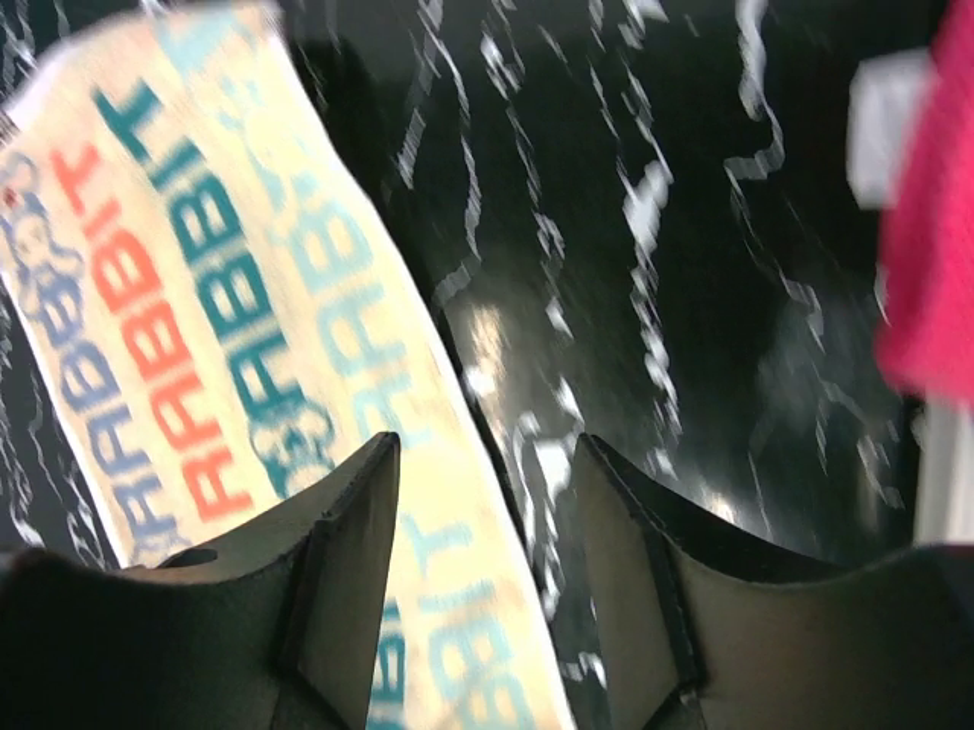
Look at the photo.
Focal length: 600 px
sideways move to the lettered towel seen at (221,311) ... 13.3 cm to the left.
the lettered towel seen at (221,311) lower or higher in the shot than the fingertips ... Higher.
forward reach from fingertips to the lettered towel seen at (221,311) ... 13.4 cm.
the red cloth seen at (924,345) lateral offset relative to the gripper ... 8.6 cm to the right.
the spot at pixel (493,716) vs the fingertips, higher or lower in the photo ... Lower.
